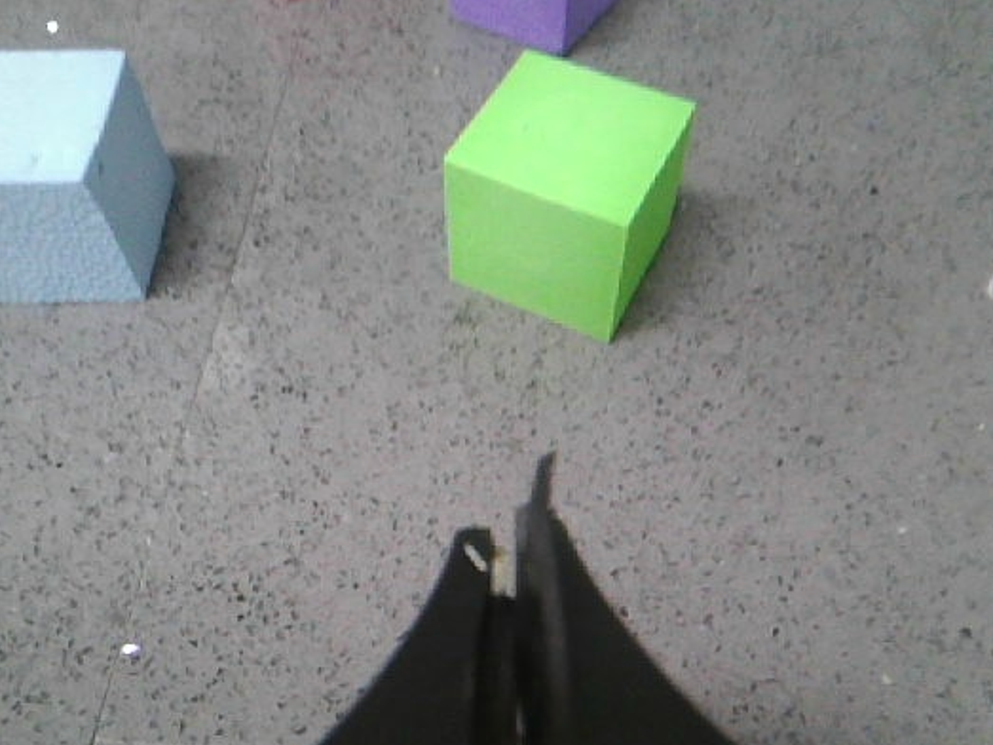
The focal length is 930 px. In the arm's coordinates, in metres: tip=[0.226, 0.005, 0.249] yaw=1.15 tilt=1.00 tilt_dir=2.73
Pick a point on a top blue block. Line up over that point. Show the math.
Top blue block: at (4, 116)
Going straight down, the gripper lands: below the picture
Gap right in the picture ~ -0.158 m
Gap up in the picture ~ 0.190 m
Picture right, in the arm's axes = (cos(yaw), sin(yaw)) = (cos(1.15), sin(1.15)) = (0.408, 0.913)
Picture up, in the arm's axes = (-sin(yaw), cos(yaw)) = (-0.913, 0.408)
Move = gap right * picture right + gap up * picture up = -0.158 * (0.408, 0.913) + 0.190 * (-0.913, 0.408) = (-0.238, -0.067) m
New position = tip + move = (0.226, 0.005) + (-0.238, -0.067) = (-0.012, -0.062) m
Length of the move = sqrt((-0.238)**2 + (-0.067)**2) = 0.247 m
Already lined up (within 0.02 m)? 0.247 >= 0.02, so no
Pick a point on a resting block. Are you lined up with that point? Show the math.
Resting block: at (31, 164)
Going straight down, the gripper lands: below the picture
Gap right in the picture ~ -0.144 m
Gap up in the picture ~ 0.169 m
Picture right, in the arm's axes = (cos(yaw), sin(yaw)) = (cos(1.15), sin(1.15)) = (0.408, 0.913)
Picture up, in the arm's axes = (-sin(yaw), cos(yaw)) = (-0.913, 0.408)
Move = gap right * picture right + gap up * picture up = -0.144 * (0.408, 0.913) + 0.169 * (-0.913, 0.408) = (-0.213, -0.063) m
New position = tip + move = (0.226, 0.005) + (-0.213, -0.063) = (0.013, -0.058) m
Length of the move = sqrt((-0.213)**2 + (-0.063)**2) = 0.222 m
Lined up (within 0.02 m)? 0.222 >= 0.02, so no
